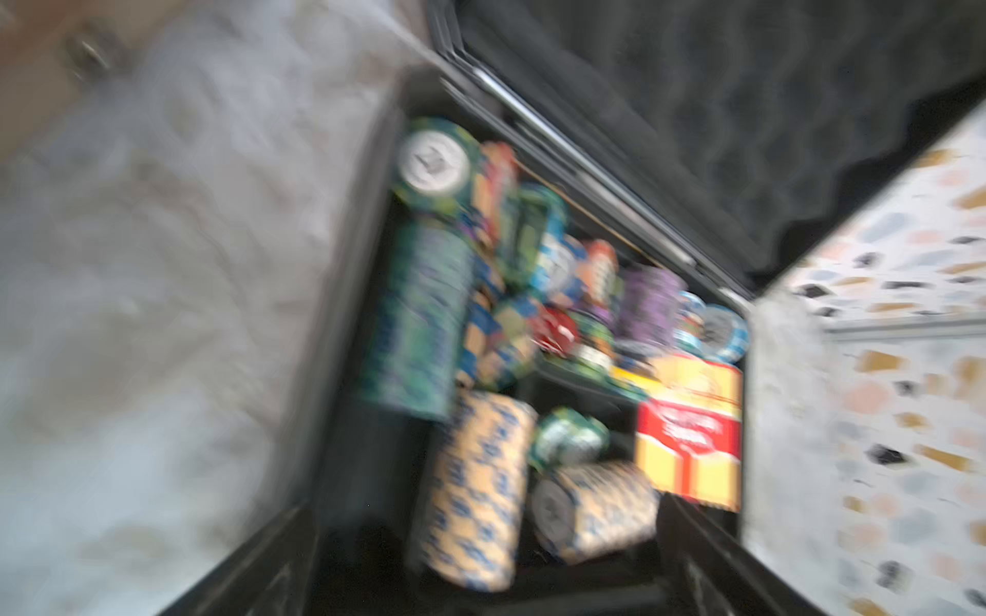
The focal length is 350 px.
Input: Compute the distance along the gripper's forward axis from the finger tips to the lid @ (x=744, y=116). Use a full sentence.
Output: Counting only the direction the gripper points, the lid @ (x=744, y=116) is ahead of the jaw tips by 17 cm.
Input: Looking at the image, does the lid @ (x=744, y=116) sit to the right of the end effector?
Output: Yes.
